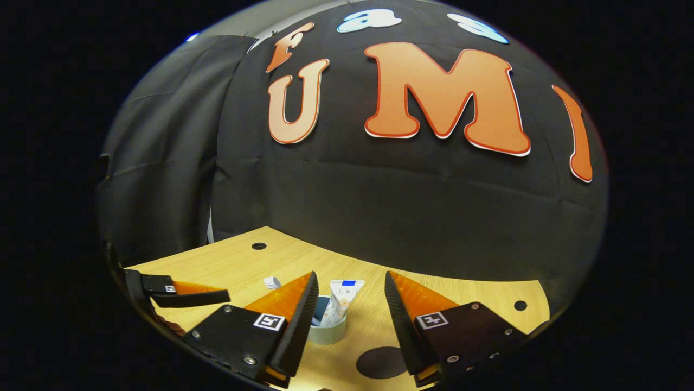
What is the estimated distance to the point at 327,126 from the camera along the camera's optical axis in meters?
0.406

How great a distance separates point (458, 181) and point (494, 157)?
99 mm

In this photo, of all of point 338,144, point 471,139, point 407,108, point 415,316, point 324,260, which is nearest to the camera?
point 415,316

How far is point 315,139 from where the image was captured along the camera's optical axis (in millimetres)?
439

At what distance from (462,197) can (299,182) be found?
0.444m

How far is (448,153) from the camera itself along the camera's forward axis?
11.25 inches

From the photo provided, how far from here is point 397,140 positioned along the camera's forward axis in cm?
33.2

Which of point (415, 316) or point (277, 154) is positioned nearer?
point (415, 316)

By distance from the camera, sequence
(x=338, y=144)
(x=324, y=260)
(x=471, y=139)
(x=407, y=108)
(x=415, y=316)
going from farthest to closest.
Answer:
(x=324, y=260), (x=338, y=144), (x=407, y=108), (x=471, y=139), (x=415, y=316)

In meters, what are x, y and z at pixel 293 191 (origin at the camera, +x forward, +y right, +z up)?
(0.543, -0.181, 0.032)

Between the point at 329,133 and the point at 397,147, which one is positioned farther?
the point at 329,133

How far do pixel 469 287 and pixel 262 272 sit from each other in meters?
0.560

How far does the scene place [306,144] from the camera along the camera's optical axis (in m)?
0.459

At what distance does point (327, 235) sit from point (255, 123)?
0.573 metres

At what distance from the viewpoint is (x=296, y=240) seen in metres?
0.593

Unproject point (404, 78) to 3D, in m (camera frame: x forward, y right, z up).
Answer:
(0.267, 0.116, 0.291)

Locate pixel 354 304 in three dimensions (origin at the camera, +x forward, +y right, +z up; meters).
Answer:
(0.316, 0.012, -0.257)

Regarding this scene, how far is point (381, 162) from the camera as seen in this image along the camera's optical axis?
0.366 meters

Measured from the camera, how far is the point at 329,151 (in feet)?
1.403

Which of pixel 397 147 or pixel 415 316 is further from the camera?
pixel 397 147

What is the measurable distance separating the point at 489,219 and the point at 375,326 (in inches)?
13.31

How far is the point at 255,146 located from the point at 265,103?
0.661 ft

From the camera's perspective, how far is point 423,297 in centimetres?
9.2
